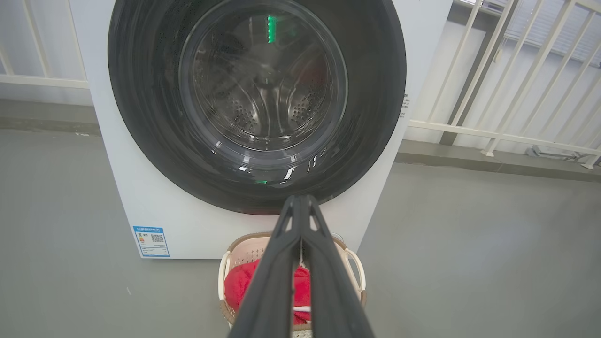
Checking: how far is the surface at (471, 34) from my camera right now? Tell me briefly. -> 140.8 centimetres, roughly.
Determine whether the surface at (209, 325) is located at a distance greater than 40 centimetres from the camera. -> Yep
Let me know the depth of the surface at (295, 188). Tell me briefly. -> Somewhere near 50.0 centimetres.
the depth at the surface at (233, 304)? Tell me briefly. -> The surface at (233, 304) sits about 44.9 centimetres away.
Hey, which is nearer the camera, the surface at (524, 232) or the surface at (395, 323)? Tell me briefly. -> Pretty sure it's the surface at (395, 323).
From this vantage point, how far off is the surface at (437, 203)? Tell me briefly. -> The surface at (437, 203) sits about 114.7 centimetres away.
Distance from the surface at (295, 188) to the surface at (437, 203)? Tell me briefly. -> roughly 95.8 centimetres
